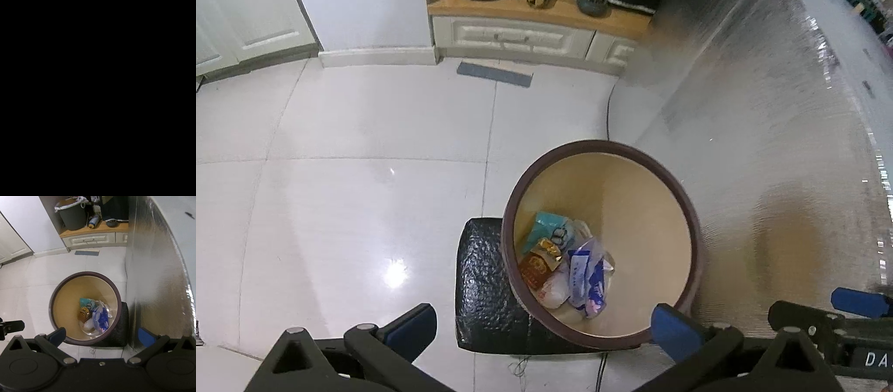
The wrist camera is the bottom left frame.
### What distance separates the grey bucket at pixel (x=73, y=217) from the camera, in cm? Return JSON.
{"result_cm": 72.6}

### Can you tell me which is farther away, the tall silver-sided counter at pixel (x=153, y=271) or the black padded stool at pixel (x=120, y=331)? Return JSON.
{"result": "black padded stool"}

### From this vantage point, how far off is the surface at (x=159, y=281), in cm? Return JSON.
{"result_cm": 18.3}

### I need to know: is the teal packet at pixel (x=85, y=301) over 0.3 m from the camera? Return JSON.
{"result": true}

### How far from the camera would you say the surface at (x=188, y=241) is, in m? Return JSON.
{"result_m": 0.112}

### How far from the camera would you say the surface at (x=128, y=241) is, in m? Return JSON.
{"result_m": 0.673}

